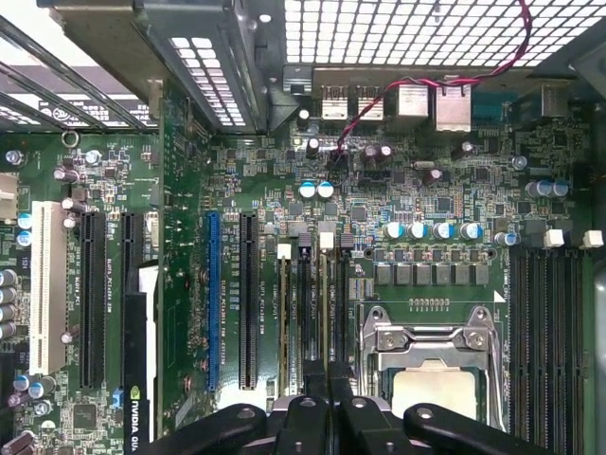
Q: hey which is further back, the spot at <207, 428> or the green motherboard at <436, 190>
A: The green motherboard at <436, 190>
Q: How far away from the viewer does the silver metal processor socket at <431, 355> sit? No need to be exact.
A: 19 cm
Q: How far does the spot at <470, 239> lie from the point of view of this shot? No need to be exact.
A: 20 cm
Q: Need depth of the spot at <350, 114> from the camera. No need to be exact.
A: 19 cm
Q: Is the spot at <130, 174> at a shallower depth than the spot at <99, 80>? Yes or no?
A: No
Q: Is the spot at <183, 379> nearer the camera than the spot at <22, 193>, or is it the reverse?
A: The spot at <183, 379>
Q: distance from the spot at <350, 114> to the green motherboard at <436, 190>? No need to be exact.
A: 6 cm
